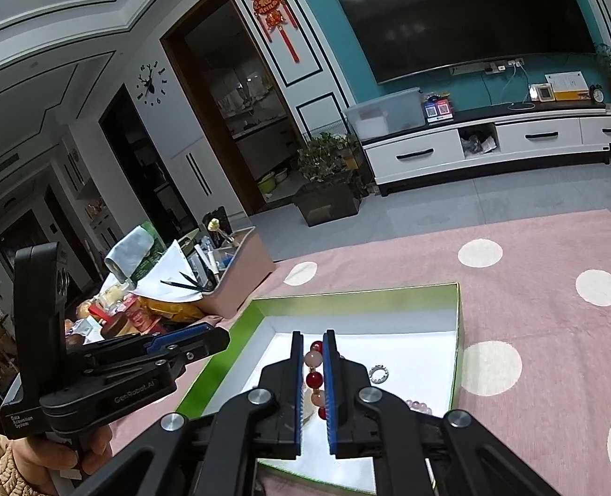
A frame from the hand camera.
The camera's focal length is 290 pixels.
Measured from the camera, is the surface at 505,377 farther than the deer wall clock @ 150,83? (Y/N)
N

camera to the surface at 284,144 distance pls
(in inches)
147.2 inches

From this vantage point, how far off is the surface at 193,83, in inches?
91.4 inches

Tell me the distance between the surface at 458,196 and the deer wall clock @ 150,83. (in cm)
301.3 centimetres

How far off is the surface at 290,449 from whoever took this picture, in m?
0.064 metres

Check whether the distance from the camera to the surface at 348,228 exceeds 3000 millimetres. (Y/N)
N

